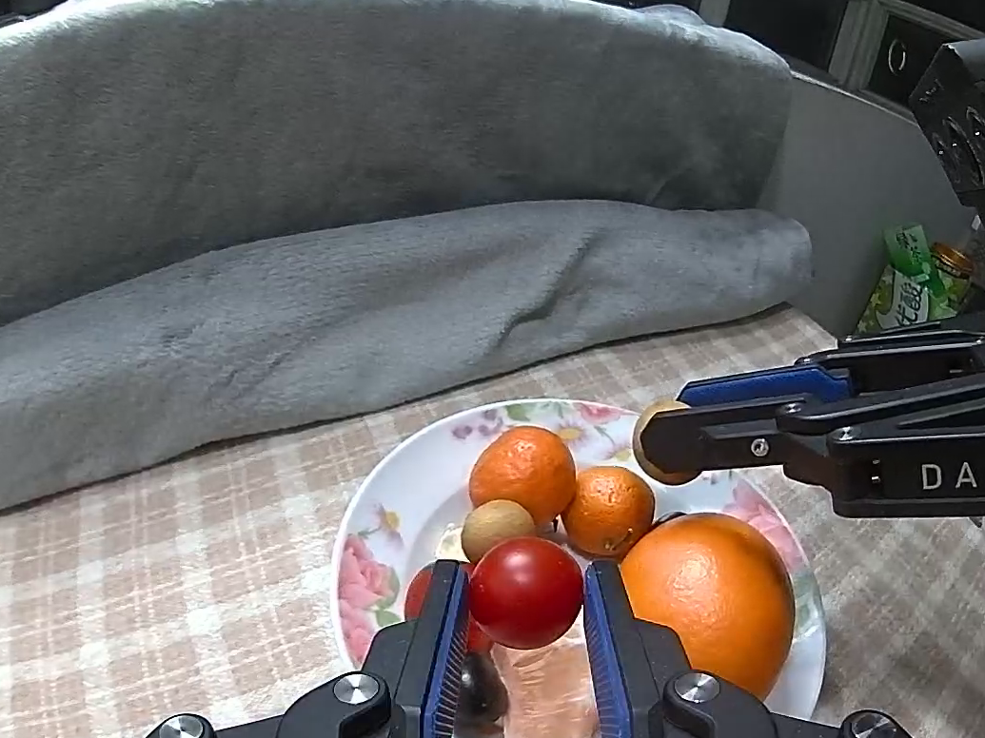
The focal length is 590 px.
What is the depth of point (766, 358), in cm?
39.1
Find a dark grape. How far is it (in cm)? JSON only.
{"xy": [483, 687], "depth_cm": 15.7}
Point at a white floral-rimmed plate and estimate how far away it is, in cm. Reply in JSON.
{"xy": [386, 495], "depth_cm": 21.2}
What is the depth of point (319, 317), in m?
0.262
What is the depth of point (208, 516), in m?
0.223
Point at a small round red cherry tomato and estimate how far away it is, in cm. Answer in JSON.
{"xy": [526, 592], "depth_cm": 12.0}
